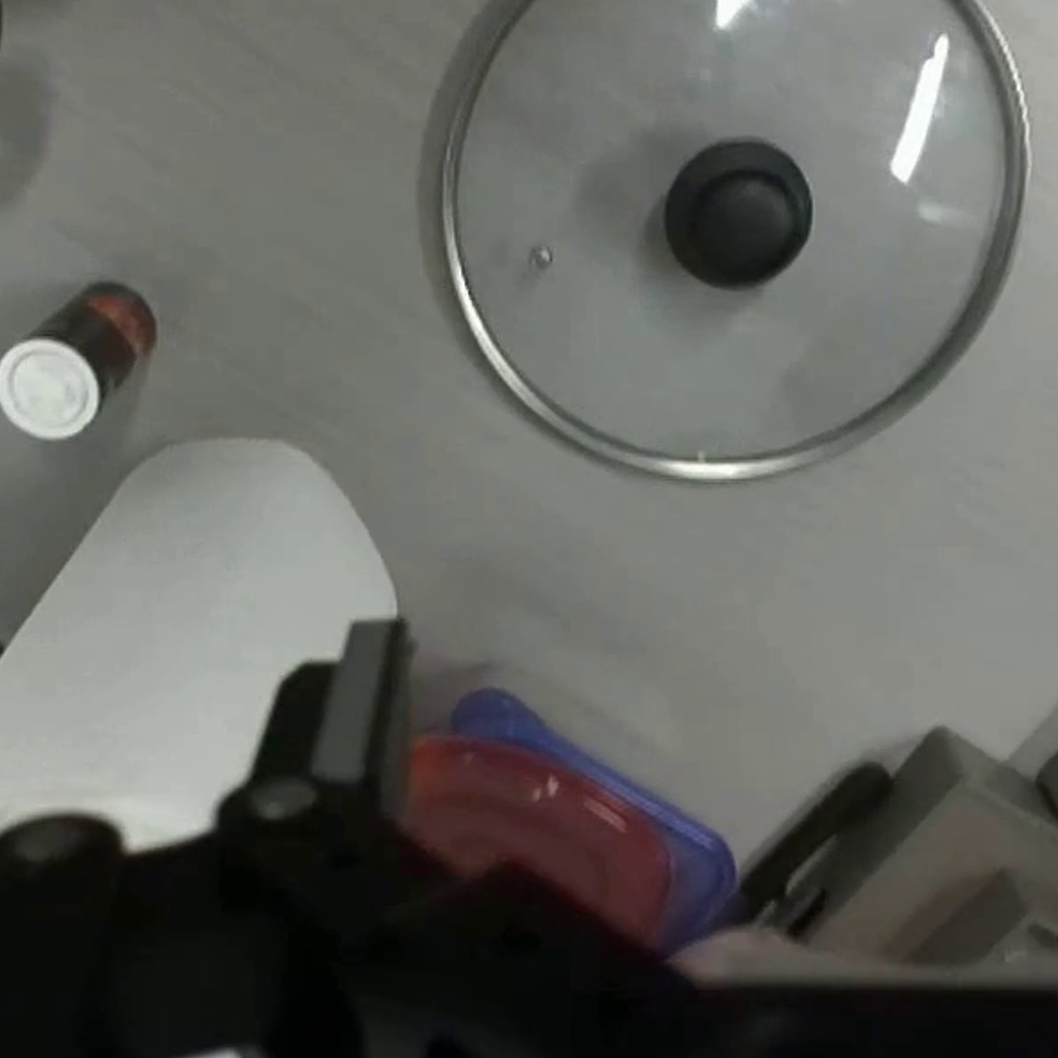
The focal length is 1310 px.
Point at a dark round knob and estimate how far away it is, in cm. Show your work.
Pixel: (738, 202)
Edges: (738, 140), (738, 286)
Span in the image = 286 - 140 = 146 px
True span ~ 5.8 cm
Depth = focal length * true span / span in the image = 1310 * 5.8 / 146 = 52.0 cm
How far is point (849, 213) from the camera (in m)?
0.569
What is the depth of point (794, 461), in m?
0.612
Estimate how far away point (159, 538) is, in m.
0.539
